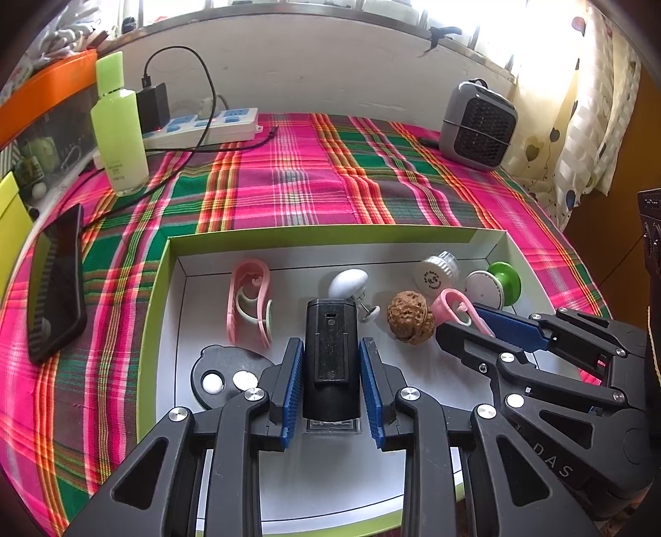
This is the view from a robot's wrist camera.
**Question:** Estimate how far from the lens the point at 353,429 is. A rough figure will do. Say it as you would aloud.
**Answer:** Ninety-five millimetres

**Question:** Okay, the point at 231,85 versus the point at 485,419: which one's closer to the camera?
**Answer:** The point at 485,419

**Question:** In terms of distance from the camera, by what margin does the point at 456,167 exceed the point at 451,354? A rough figure will do. Say it as you would aloud.
**Answer:** One hundred eighty-seven millimetres

**Question:** please estimate depth for the point at 393,204
A rough figure will do. Say it as you would aloud.
**Answer:** Two hundred twenty-three millimetres

**Question:** what's the real distance the point at 353,474 to the point at 485,419
A rough figure will do. Say it as you would aloud.
**Answer:** Seventy-one millimetres

**Question:** What's the distance to the point at 353,474 from the camera position? A rough figure will do. Say it as you would aloud.
**Answer:** Ninety-five millimetres

